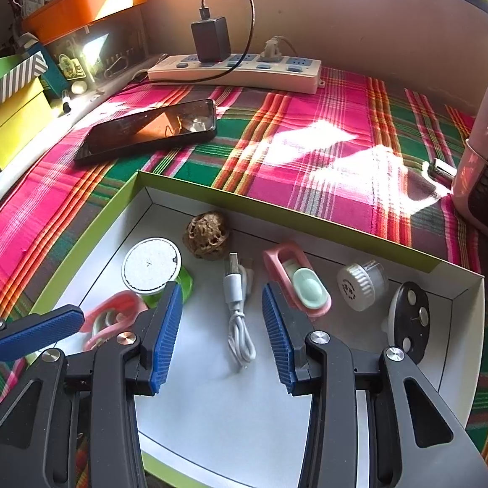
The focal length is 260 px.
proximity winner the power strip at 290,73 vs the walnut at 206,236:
walnut
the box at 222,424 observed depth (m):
0.104
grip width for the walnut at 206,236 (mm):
25
